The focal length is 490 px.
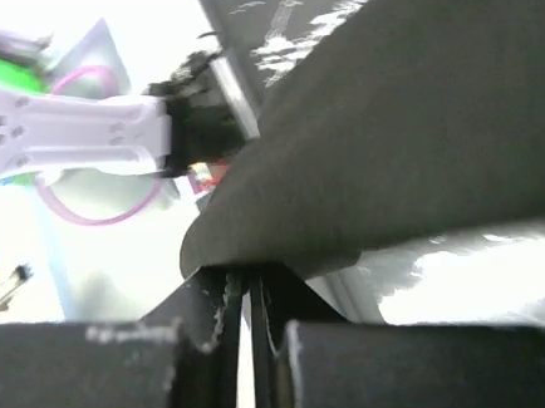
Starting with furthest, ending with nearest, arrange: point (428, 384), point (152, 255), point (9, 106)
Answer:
point (152, 255)
point (9, 106)
point (428, 384)

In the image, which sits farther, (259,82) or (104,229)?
(104,229)

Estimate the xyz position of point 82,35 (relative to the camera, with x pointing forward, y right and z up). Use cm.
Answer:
(68.0, -27.4, 24.2)

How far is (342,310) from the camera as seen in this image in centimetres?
50.3

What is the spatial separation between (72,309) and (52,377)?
30.65 inches

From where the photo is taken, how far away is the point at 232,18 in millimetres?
538

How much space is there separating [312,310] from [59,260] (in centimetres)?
74.2

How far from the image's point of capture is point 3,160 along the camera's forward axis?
274 mm

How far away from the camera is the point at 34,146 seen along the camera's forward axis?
296 mm

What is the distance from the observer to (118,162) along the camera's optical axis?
15.38 inches

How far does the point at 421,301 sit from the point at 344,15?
0.914 ft

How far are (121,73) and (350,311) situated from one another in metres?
0.423

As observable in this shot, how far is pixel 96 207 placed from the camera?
0.688 m

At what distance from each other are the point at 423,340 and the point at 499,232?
422mm

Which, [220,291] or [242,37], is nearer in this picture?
[220,291]

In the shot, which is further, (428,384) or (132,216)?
(132,216)

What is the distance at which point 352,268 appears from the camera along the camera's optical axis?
492 millimetres

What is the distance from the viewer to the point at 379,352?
3.4 cm

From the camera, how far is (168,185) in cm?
60.7

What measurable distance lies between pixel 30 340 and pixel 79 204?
0.723 meters

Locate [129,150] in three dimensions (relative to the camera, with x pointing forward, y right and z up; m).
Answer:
(0.391, -0.115, 0.044)

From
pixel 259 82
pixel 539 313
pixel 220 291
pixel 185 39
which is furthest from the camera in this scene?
pixel 185 39

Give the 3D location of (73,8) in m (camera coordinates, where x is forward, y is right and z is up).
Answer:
(0.685, -0.291, 0.285)
